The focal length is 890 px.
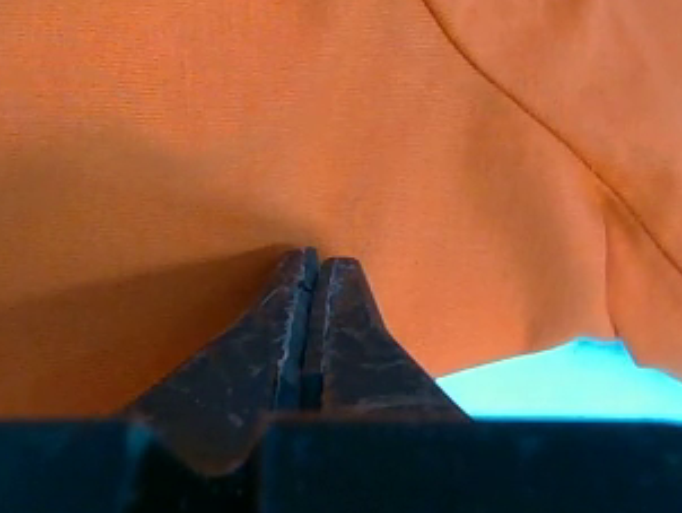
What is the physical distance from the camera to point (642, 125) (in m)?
0.17

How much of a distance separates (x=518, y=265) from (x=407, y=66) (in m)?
0.05

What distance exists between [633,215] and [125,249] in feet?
0.34

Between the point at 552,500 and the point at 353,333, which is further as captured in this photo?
the point at 353,333

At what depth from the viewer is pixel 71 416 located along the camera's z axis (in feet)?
0.44

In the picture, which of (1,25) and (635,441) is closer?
(635,441)

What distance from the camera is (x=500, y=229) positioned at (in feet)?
0.55

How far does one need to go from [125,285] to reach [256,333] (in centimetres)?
3.4

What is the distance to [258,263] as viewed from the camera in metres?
0.14

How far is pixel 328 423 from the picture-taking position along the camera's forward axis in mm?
36

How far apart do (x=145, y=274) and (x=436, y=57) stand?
0.06 meters

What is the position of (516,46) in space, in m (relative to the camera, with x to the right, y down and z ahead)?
(0.031, -0.038, 0.155)

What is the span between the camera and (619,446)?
0.04 m

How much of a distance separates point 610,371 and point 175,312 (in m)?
0.12

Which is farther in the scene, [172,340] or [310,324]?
[172,340]

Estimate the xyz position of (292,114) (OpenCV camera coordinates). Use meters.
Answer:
(-0.008, -0.022, 0.137)

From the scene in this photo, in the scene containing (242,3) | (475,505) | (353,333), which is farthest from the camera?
(242,3)

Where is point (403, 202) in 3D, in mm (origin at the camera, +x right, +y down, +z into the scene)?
(11, -10, 156)

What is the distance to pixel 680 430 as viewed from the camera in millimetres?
35

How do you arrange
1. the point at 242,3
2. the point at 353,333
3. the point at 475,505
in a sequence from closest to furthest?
the point at 475,505 → the point at 353,333 → the point at 242,3

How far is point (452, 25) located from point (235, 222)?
0.05 m

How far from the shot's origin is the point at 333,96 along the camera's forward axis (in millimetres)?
141

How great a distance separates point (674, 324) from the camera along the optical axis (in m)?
0.19
